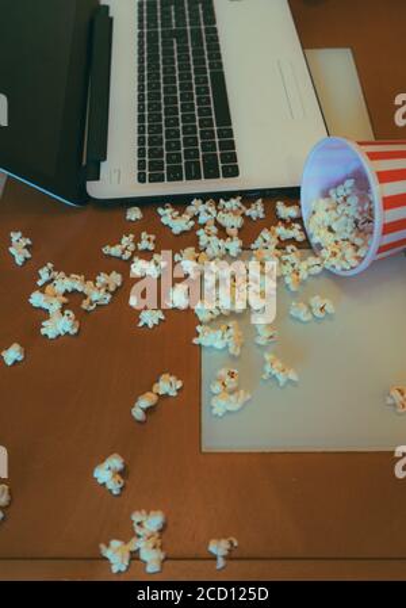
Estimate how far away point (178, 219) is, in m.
0.69
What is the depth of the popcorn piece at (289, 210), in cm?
68.9
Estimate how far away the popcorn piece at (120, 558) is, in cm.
49.1
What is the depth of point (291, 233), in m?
0.68
